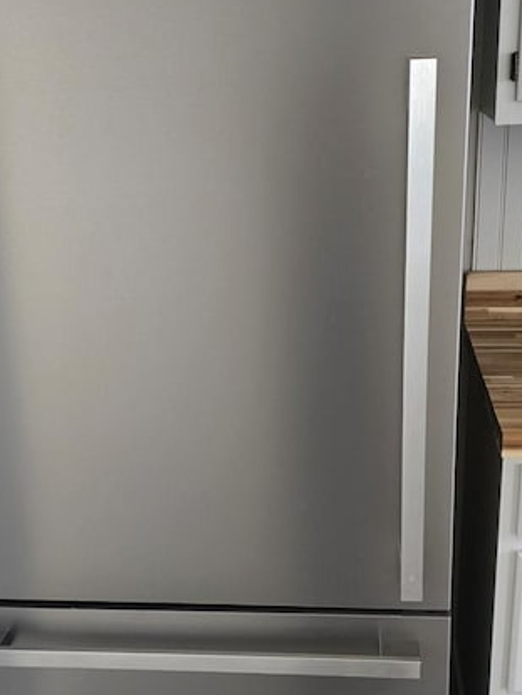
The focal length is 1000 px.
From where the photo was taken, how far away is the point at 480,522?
1.83 metres

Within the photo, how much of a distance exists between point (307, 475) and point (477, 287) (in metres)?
0.83

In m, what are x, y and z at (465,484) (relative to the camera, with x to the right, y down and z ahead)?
(0.43, 0.29, 2.11)

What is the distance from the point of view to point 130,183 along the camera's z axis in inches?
50.5

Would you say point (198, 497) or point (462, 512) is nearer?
point (198, 497)

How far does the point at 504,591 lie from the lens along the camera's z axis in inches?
63.0

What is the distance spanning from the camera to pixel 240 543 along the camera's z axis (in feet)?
4.62

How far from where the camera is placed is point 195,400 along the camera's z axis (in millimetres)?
1354

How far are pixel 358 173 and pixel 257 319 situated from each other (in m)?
0.23

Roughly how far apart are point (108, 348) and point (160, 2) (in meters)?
0.44

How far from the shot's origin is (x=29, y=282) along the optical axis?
1.34 meters

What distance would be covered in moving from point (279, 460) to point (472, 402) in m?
0.77

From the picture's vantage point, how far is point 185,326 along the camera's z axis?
4.36 ft

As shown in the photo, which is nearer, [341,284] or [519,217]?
[341,284]

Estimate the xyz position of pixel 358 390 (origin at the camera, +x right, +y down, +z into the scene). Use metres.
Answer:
(0.13, 0.06, 1.33)

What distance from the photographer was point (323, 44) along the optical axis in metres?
1.22

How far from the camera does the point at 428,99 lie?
121cm

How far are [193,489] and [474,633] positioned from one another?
79cm

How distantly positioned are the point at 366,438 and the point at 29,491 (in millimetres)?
487

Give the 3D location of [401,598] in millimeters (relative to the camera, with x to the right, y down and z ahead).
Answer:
(201, 358, 1412)
